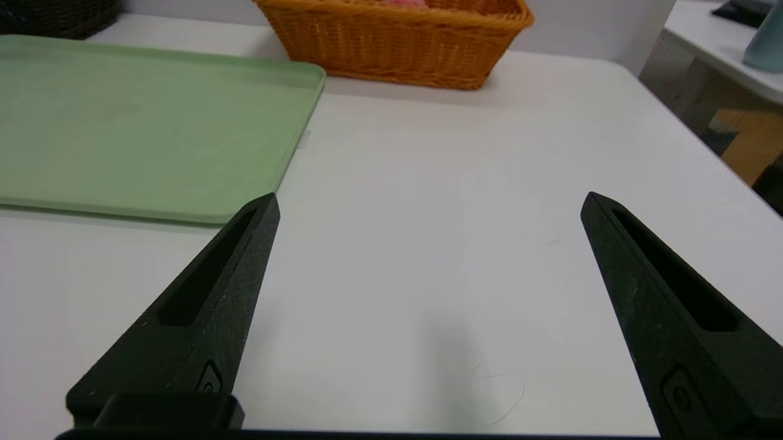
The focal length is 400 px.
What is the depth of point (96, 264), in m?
0.23
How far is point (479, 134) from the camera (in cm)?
38.1
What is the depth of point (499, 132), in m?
0.39
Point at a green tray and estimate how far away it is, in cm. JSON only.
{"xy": [150, 133], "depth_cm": 33.4}
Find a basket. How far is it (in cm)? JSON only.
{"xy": [436, 46], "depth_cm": 41.0}
